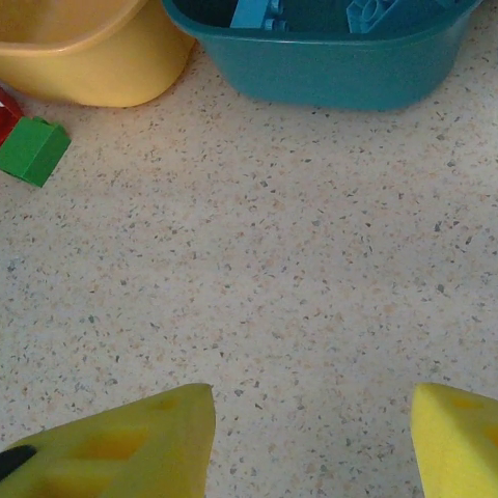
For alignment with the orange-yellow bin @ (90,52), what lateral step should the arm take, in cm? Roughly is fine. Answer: Left: 11 cm
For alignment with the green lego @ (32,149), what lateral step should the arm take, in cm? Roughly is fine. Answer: Left: 18 cm
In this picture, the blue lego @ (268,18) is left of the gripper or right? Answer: Left
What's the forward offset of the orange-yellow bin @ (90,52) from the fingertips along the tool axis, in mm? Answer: 167 mm
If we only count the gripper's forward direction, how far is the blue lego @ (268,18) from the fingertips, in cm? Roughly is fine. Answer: 20 cm
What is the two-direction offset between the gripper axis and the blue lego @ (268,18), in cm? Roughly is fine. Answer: Left: 2 cm and up: 9 cm
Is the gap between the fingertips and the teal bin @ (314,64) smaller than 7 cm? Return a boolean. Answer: False
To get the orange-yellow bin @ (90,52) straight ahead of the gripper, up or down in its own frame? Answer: Up
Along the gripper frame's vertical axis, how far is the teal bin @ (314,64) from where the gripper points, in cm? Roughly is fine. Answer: Up: 7 cm
